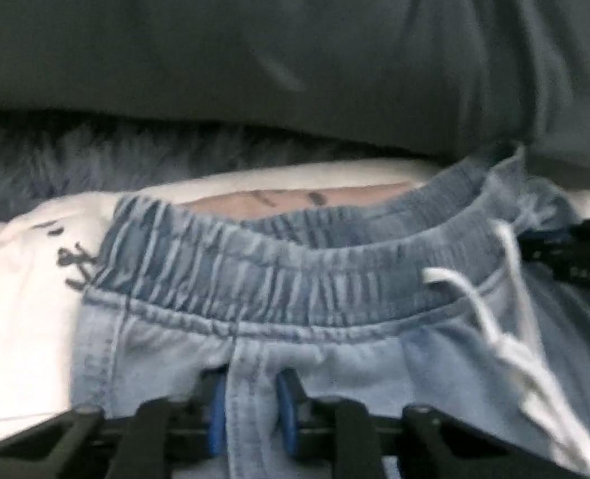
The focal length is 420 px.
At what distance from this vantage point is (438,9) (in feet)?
0.62

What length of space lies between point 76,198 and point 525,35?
0.928 ft

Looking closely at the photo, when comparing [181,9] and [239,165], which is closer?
[181,9]

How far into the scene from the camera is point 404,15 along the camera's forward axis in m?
0.19

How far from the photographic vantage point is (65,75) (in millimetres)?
163

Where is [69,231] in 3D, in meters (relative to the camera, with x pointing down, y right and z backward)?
(-0.005, -0.099, -0.161)

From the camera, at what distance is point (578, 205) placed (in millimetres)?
358

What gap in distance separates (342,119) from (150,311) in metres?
0.16

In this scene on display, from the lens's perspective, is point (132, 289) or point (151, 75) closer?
point (132, 289)

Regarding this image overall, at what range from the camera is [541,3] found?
0.19 metres

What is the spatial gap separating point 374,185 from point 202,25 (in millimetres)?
151

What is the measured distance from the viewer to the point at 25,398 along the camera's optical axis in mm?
122

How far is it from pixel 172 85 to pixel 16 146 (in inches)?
3.62

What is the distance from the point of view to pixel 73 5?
0.14 m

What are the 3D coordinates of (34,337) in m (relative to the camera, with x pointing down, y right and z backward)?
(0.037, -0.102, -0.133)

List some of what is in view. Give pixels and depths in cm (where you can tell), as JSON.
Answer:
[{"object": "big dark grey cushion", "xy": [252, 4], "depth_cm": 16.5}, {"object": "white drawstring", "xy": [501, 336]}]

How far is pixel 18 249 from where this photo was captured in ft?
0.48

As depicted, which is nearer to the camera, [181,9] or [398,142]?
[181,9]
